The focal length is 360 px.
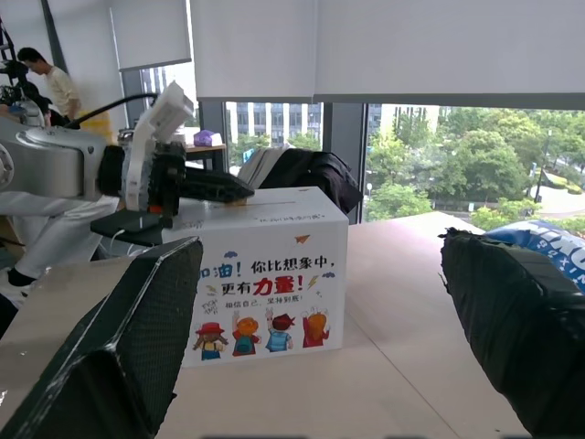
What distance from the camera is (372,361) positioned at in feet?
1.143

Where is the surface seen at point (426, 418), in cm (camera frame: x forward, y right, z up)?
(29.3, 11.6, -16.4)

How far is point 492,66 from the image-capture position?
551mm

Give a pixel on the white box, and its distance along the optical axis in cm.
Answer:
[273,273], 32.4 cm

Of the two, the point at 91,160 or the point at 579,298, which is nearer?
the point at 579,298

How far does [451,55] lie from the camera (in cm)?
59.7

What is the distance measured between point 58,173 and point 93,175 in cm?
2.7

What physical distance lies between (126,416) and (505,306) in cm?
7.5

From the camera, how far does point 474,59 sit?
0.569 metres

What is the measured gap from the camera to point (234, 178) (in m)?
0.353

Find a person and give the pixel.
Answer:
[51,82]

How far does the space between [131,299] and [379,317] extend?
0.389 metres

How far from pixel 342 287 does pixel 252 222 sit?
0.105m

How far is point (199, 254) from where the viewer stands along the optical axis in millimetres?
102

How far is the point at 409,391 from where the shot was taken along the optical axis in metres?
0.318

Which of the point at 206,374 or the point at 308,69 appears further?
the point at 308,69

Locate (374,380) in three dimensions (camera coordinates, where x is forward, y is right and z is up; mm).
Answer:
(327, 81, -148)

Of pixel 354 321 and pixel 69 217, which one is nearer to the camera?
pixel 354 321

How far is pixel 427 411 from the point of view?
0.300 metres
